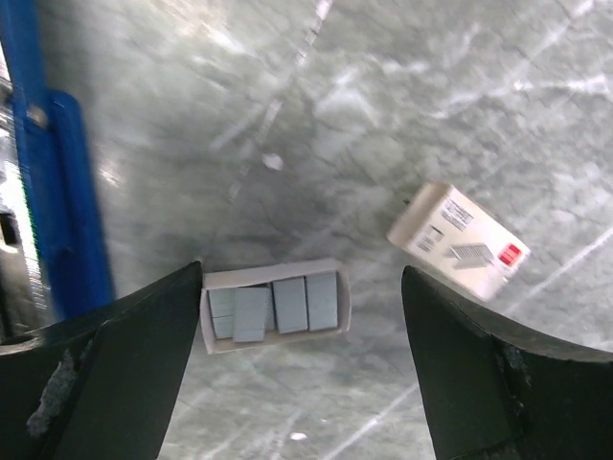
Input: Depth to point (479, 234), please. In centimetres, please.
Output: It's roughly 15.5 cm from the lens.
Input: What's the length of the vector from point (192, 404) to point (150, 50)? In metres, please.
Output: I get 0.149 m.
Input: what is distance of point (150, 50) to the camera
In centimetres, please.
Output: Depth: 12.2 cm.
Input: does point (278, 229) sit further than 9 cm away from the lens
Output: Yes.
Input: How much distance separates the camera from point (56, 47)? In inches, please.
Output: 4.6 in, roughly.
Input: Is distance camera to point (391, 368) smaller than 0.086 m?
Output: No.
